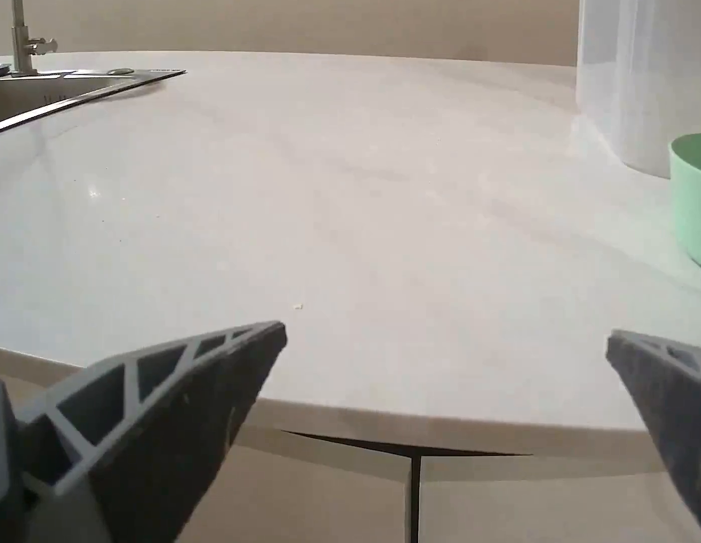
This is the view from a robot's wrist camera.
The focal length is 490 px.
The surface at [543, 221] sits 9.5 inches from the camera.
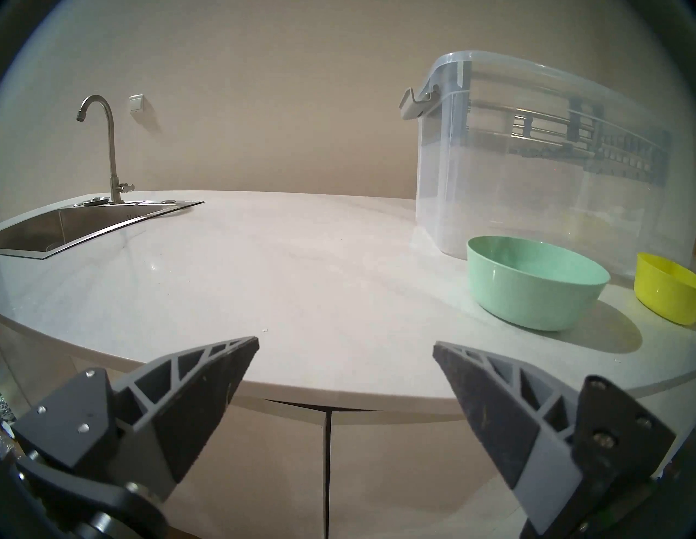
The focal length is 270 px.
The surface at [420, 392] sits 5.2 inches from the camera.
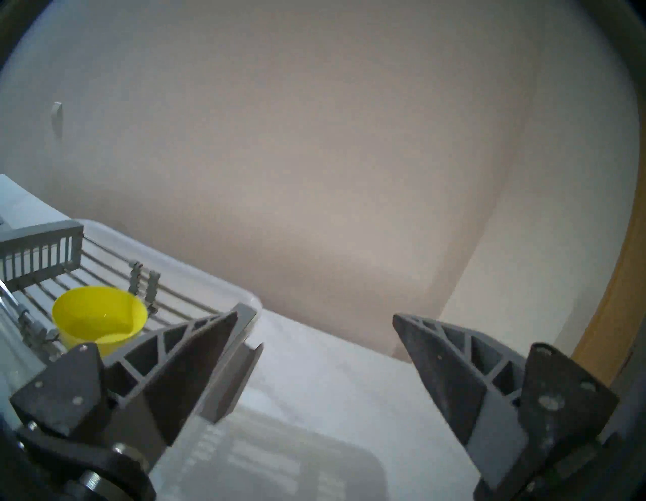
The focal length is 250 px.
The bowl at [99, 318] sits 11.4 inches from the camera.
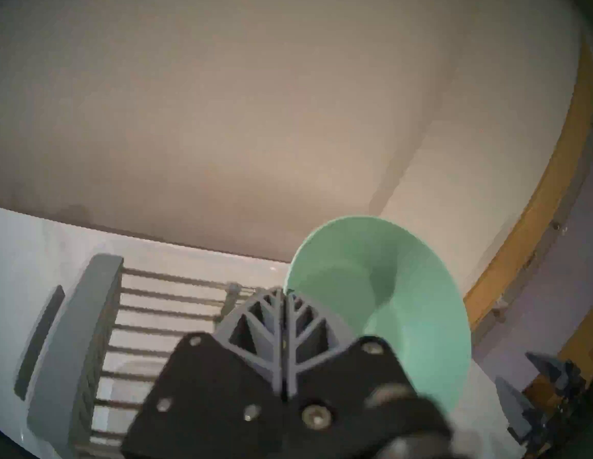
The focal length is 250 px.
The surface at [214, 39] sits 27.3 inches from the camera.
